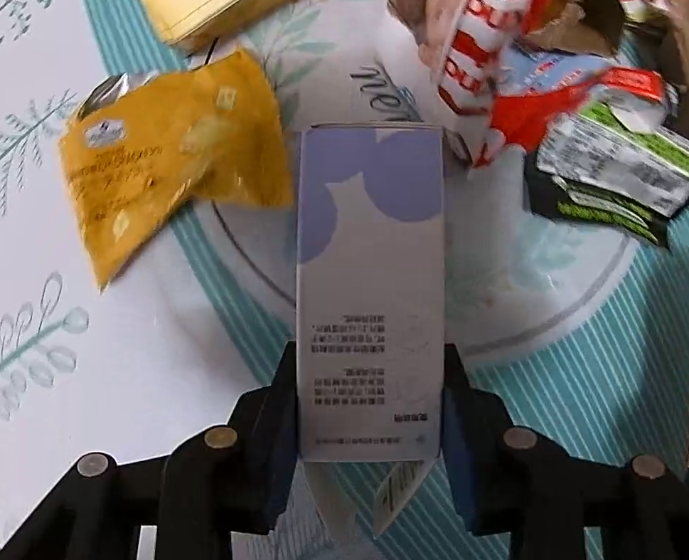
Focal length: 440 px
### What depth would a depth sensor at the camera report for the pale box at <371, 288>?
Approx. 4.3in.

### Estimate depth: the point at <268, 222>.
Approx. 5.9in.

### Checking: how far is the point at <132, 46> from the pale box at <371, 288>?
Approx. 5.8in.

### Looking at this photo, what's the depth of the point at <680, 156>?
Approx. 4.8in.

### Who's farther from the camera here, the point at <132, 46> or the point at <203, 71>?
The point at <132, 46>.

### Estimate how far from the lens the point at <183, 82> is.
Approx. 5.1in.

